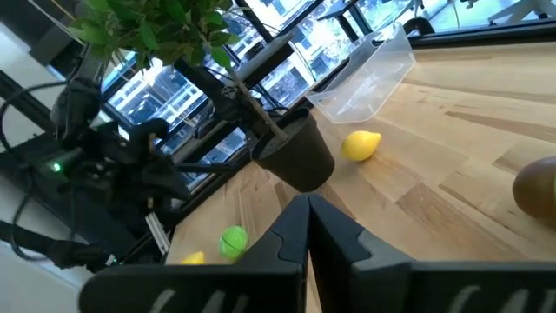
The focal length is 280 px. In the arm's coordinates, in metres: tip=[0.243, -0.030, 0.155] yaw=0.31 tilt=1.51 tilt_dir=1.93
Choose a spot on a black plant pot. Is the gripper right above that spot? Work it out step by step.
Black plant pot: pixel (300, 157)
Going straight down, the gripper lands: below the picture
Error right in the picture ~ -0.061 m
Error up in the picture ~ 0.291 m
Picture right, in the arm's axes = (cos(yaw), sin(yaw)) = (cos(0.31), sin(0.31)) = (0.952, 0.305)
Picture up, in the arm's axes = (-sin(yaw), cos(yaw)) = (-0.305, 0.952)
Move = error right * picture right + error up * picture up = -0.061 * (0.952, 0.305) + 0.291 * (-0.305, 0.952) = (-0.147, 0.258) m
Goal = tip + move = (0.243, -0.030) + (-0.147, 0.258) = (0.096, 0.228) m
Distance to move = sqrt((-0.147)**2 + 0.258**2) = 0.297 m
Lined up (within 0.02 m)? 0.297 >= 0.02, so no
